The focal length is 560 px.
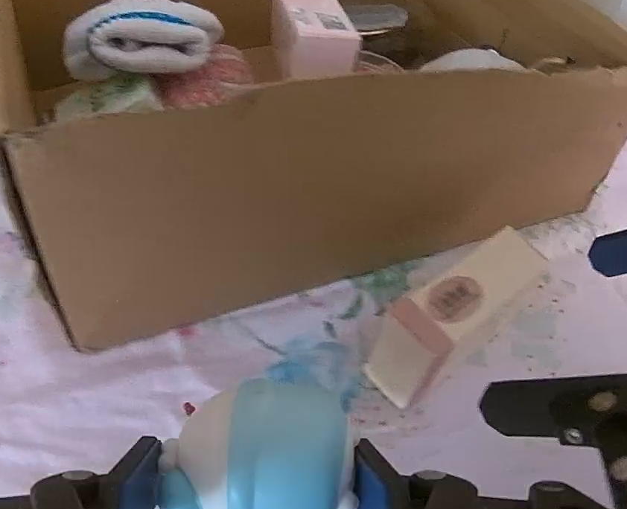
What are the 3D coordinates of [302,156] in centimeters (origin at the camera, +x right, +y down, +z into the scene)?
(-0.3, -3.1, 17.2)

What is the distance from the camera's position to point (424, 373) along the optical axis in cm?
18.5

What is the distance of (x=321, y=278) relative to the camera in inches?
9.18

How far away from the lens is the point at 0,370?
19.2 centimetres

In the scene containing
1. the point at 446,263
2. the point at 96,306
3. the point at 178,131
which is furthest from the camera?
the point at 446,263

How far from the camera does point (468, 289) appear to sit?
0.198 meters

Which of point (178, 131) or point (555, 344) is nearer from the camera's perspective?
point (178, 131)

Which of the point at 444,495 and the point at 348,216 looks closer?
the point at 444,495

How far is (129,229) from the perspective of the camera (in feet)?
0.540

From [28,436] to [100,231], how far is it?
8.5 centimetres

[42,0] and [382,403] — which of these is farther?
[42,0]

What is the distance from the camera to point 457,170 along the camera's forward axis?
8.39 inches

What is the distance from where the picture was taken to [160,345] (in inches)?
8.28

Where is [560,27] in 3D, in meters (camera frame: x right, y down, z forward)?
(0.146, -0.136, 0.285)

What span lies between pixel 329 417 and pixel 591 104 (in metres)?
0.183

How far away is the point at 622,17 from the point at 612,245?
0.300 m

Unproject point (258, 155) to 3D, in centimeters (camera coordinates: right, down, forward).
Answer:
(-1.6, -3.0, 16.4)

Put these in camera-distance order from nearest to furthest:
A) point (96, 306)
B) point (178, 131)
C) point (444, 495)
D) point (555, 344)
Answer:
point (444, 495), point (178, 131), point (96, 306), point (555, 344)

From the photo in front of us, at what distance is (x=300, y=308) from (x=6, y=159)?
0.445 ft

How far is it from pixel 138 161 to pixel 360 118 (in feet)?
0.223

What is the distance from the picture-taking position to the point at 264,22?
0.365 m

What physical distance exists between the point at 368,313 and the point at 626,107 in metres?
0.165

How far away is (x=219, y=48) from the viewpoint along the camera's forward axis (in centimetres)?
30.8
